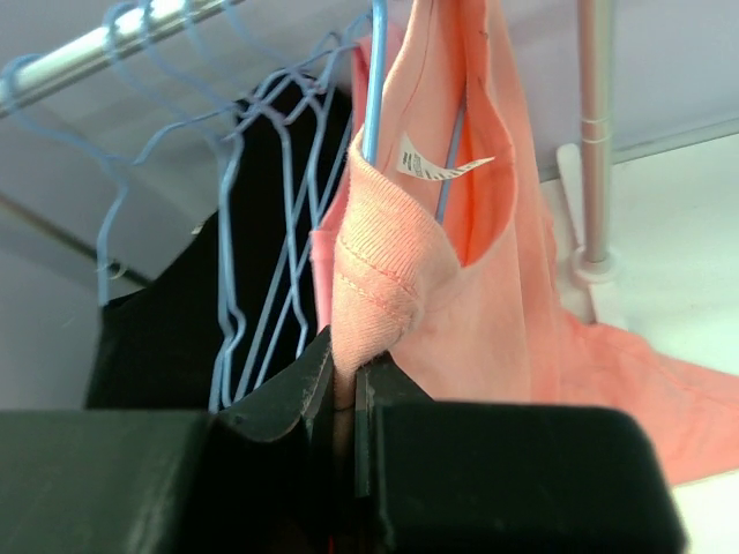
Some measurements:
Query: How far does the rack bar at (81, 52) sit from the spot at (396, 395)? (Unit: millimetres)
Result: 294
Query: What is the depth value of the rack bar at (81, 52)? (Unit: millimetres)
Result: 264
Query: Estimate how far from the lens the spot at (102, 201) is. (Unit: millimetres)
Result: 579
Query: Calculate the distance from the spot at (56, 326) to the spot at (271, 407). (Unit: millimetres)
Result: 507
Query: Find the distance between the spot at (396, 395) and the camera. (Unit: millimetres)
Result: 87
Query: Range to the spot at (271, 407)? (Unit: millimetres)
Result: 81
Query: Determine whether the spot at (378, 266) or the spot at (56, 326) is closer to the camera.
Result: spot at (378, 266)
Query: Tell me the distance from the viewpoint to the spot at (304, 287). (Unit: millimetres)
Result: 461
